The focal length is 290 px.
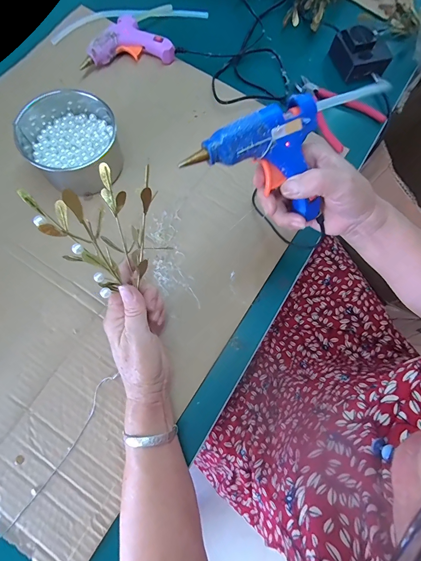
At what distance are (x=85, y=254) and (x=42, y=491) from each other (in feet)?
0.859

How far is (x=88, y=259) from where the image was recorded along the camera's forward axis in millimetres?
260

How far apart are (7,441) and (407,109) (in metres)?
1.132

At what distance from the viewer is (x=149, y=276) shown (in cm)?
38.3

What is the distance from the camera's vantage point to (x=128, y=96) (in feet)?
1.552

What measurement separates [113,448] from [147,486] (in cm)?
7.3

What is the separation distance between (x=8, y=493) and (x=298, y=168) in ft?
1.438

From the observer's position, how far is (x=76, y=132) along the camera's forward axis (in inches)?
16.37

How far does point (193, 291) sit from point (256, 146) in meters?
0.194

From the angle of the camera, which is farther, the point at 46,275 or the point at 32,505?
the point at 46,275

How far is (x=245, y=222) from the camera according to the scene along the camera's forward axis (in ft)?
1.343

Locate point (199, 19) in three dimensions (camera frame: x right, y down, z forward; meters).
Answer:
(-0.021, -0.493, 0.558)

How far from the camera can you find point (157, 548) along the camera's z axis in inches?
10.23

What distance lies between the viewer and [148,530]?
262 mm

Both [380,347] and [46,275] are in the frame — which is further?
[380,347]

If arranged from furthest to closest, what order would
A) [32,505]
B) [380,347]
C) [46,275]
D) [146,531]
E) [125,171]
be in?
[380,347]
[125,171]
[46,275]
[32,505]
[146,531]

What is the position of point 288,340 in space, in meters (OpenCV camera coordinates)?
(0.151, 0.116, 0.571)

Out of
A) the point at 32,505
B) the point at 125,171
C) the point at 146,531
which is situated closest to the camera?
the point at 146,531

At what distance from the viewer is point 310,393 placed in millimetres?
425

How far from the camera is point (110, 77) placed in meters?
0.480

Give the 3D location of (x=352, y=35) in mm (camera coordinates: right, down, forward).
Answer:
(236, -407, 490)

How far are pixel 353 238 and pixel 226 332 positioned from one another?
0.182 meters

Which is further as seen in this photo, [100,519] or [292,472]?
[100,519]
